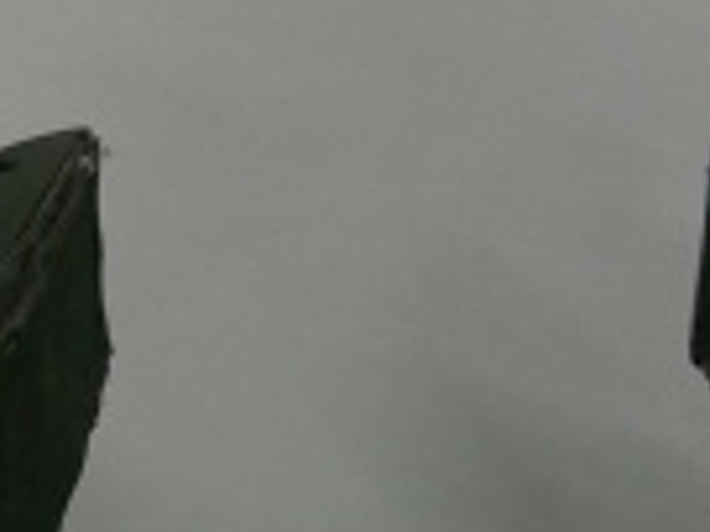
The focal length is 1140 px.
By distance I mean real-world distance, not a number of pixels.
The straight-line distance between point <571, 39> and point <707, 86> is 2 cm.
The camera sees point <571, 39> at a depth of 17 cm.
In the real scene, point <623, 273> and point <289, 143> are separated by 5 cm, point to point.
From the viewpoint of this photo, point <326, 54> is 17 cm away.
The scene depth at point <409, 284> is 15 cm.
